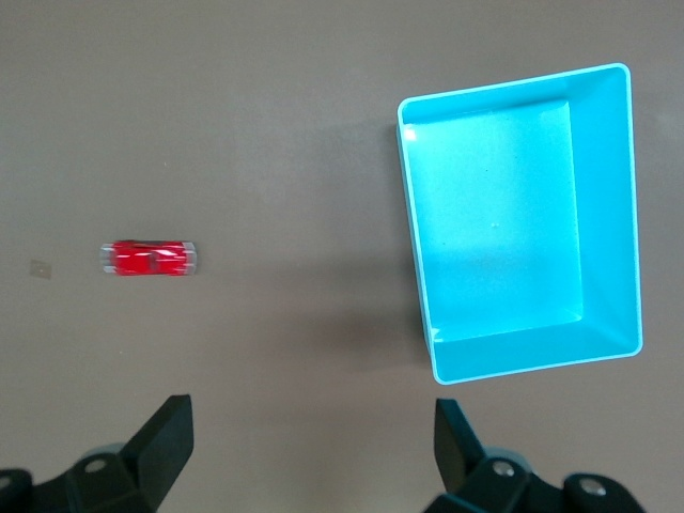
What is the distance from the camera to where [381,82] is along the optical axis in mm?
520

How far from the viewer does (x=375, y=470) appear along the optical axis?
60.0 cm

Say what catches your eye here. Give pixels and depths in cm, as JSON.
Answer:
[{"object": "box", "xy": [502, 235], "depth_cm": 54.7}]

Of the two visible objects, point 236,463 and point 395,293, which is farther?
point 236,463

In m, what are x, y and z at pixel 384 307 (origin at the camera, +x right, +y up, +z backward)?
(0.054, -0.067, -0.563)

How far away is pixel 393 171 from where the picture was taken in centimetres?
53.6

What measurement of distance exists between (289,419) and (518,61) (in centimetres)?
56.7

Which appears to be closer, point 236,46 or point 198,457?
point 236,46

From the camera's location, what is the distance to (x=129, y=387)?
1.919ft

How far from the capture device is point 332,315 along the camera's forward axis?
0.56m

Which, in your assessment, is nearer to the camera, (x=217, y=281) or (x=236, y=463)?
(x=217, y=281)

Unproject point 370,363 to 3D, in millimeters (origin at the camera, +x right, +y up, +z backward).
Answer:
(36, -147, -575)

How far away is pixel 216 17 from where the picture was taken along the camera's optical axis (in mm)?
510

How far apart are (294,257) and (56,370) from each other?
380 mm

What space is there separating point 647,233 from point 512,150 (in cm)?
21.5

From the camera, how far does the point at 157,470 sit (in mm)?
121

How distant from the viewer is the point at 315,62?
1.696 ft

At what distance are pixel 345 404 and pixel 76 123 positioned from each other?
52.0cm
